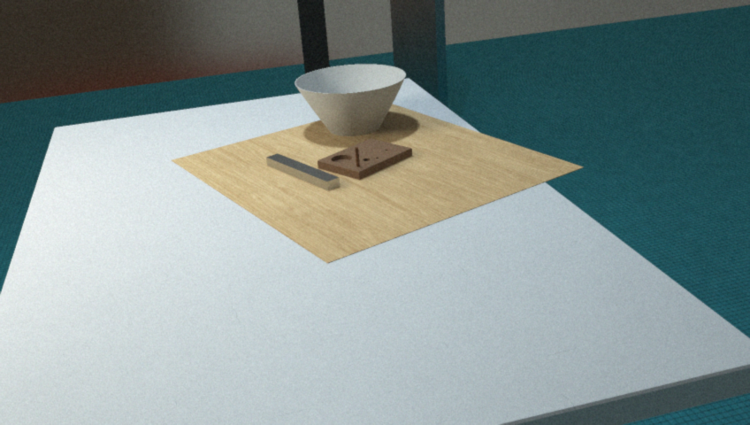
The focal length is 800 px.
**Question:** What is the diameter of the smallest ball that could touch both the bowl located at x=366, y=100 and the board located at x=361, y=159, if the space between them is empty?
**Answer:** 0.04 m.

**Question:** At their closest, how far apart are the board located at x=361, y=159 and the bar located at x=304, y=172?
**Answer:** 0.02 m.

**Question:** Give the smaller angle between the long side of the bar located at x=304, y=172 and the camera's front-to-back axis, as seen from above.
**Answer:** 39 degrees.

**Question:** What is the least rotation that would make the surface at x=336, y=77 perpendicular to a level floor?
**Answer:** 28 degrees.

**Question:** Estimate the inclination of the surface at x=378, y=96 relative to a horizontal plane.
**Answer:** 63 degrees.

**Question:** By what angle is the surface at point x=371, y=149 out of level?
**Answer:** 0 degrees.

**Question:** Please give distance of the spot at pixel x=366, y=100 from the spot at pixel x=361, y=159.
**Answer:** 0.12 m.

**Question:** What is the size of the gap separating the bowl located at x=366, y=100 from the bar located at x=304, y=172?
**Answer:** 0.11 m.

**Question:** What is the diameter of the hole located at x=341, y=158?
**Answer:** 0.03 m.

